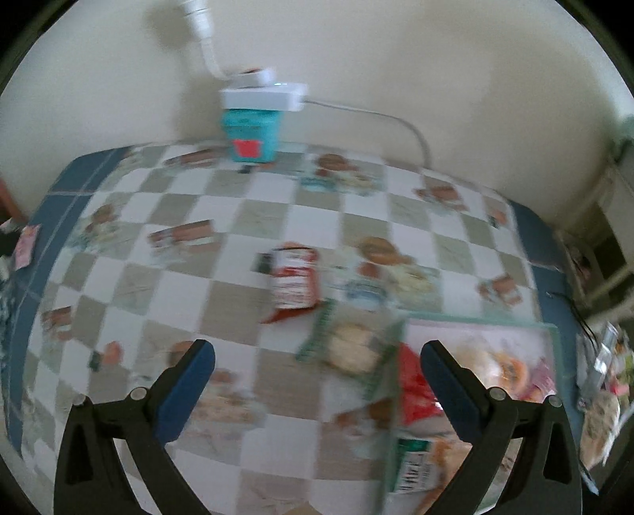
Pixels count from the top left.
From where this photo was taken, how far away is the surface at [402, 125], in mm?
Roughly 332 mm.
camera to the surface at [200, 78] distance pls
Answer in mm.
Around 269 mm.
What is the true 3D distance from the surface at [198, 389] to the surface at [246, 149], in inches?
About 13.4 in, straight-line.
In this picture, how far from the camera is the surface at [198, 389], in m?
The surface at [198, 389] sits about 0.083 m away.
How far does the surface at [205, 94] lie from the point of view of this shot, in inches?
Maybe 11.7 in.
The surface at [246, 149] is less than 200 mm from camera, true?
no
